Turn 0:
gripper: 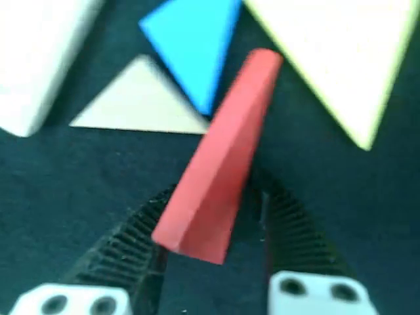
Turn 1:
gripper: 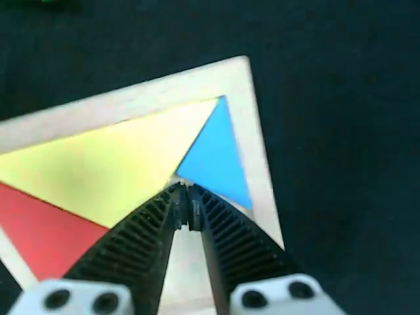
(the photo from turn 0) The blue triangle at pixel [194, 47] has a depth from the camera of 9.1 cm.
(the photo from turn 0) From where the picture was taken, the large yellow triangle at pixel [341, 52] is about 9.1 cm away.
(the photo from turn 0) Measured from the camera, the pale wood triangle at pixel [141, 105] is 10.3 cm away.
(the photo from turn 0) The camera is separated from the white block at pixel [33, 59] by 9.7 cm.
